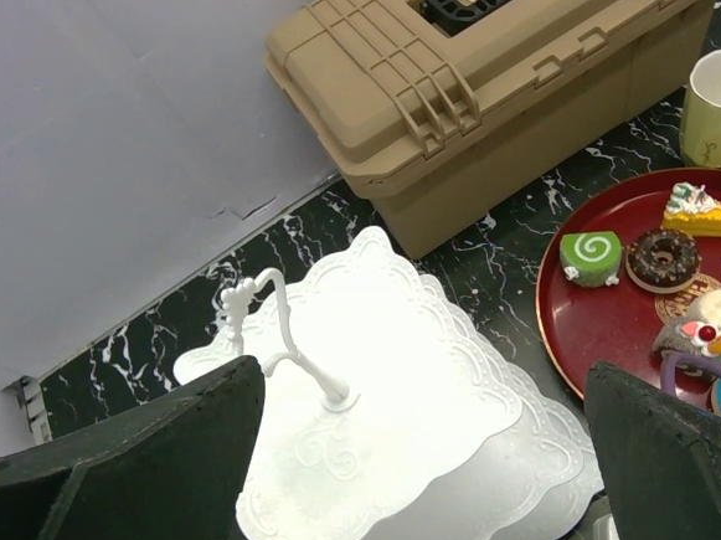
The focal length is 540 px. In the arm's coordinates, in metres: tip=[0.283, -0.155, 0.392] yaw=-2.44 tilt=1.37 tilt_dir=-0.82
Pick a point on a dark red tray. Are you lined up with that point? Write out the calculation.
Dark red tray: at (600, 322)
Going straight down, the gripper lands at: (499, 491)
Error right in the image ≈ 0.096 m
Error up in the image ≈ 0.182 m
Image right, in the arm's axes = (cos(yaw), sin(yaw)) = (cos(-2.44), sin(-2.44)) = (-0.764, -0.645)
Image up, in the arm's axes = (-sin(yaw), cos(yaw)) = (0.645, -0.764)
Move = error right × image right + error up × image up = 0.096 × (-0.764, -0.645) + 0.182 × (0.645, -0.764) = (0.044, -0.201) m
Target = tip + move = (0.283, -0.155) + (0.044, -0.201) = (0.327, -0.356) m
Distance to move = √(0.044² + (-0.201)²) = 0.206 m
Lined up (within 0.02 m)? 0.206 ≥ 0.02, so no
